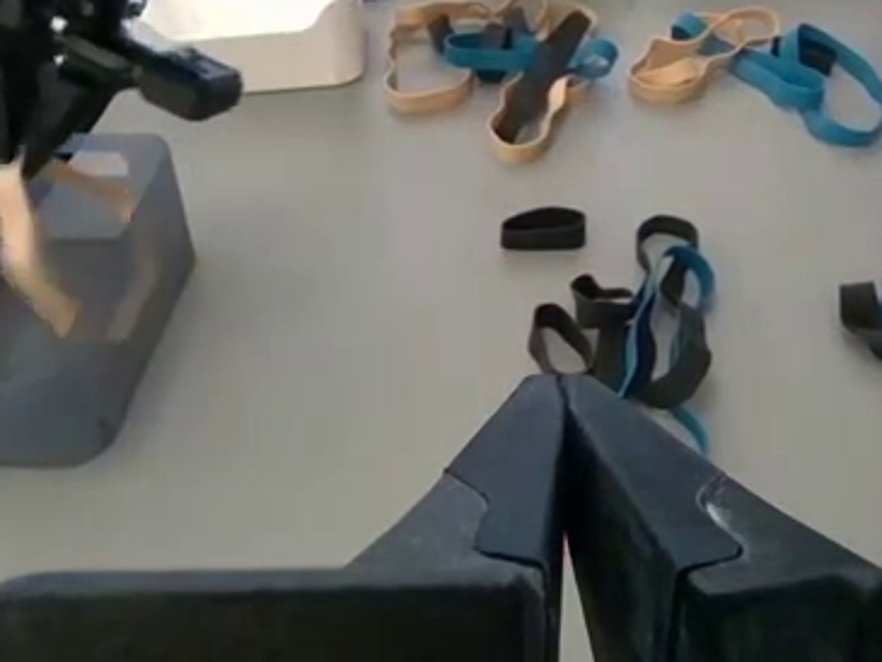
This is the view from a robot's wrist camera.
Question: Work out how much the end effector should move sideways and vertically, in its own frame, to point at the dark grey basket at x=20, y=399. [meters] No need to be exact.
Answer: Aligning the claw with the dark grey basket at x=20, y=399 in the end effector's frame takes 0.23 m to the left and 0.12 m down.

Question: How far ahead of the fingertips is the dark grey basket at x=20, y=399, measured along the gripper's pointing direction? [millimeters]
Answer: 224 mm ahead.

